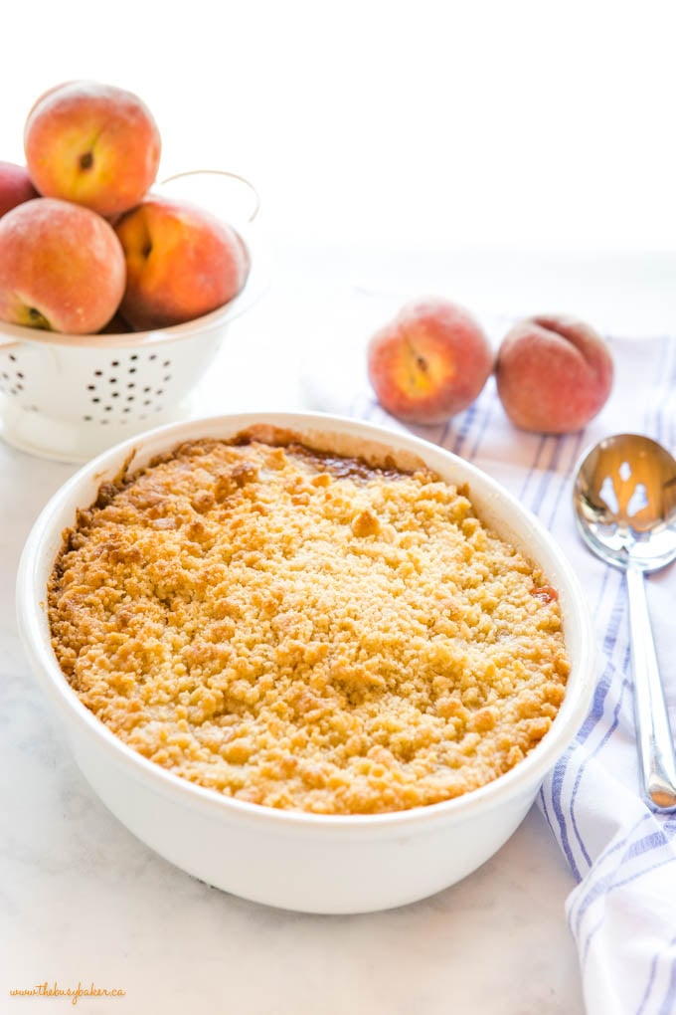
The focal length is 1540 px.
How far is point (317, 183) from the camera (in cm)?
126.1
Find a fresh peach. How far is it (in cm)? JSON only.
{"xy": [92, 146], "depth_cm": 83.9}
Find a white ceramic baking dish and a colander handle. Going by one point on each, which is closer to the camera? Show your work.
White ceramic baking dish: pixel (292, 835), depth ~ 60.5 cm
Colander handle: pixel (221, 173), depth ~ 93.7 cm
Depths: 60.5 < 93.7
Answer: white ceramic baking dish
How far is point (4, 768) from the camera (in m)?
0.716
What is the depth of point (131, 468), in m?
0.792
